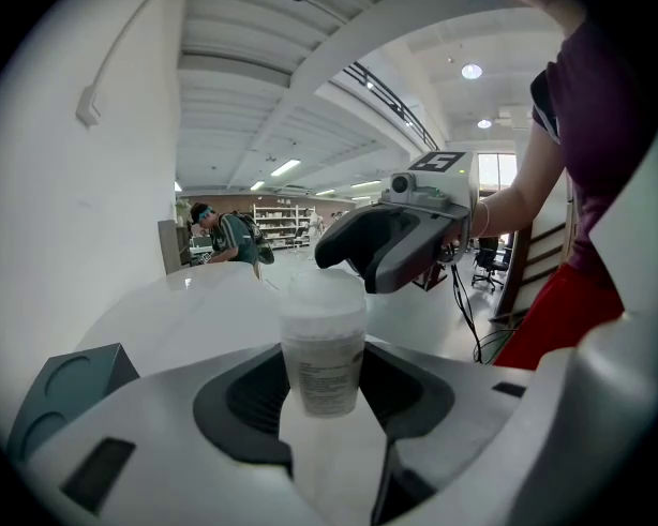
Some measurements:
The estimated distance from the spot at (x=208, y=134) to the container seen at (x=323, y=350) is 3.43 m.
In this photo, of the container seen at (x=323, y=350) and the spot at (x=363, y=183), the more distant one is the spot at (x=363, y=183).
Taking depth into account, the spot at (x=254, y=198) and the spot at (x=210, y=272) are 4.50 m apart.
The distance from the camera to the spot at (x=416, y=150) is 2.57 m.
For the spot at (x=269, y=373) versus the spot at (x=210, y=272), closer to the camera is the spot at (x=269, y=373).
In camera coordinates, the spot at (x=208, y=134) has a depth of 1.85 m.
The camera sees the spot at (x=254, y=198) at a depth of 4.34 m.
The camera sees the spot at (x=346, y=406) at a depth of 0.08 m.
